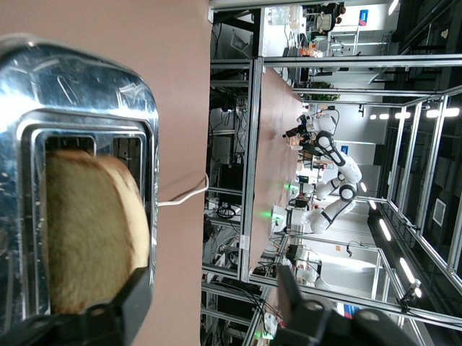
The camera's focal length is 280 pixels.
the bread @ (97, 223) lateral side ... Left
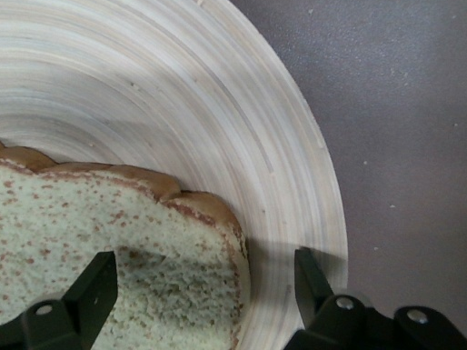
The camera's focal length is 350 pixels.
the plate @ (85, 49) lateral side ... Left
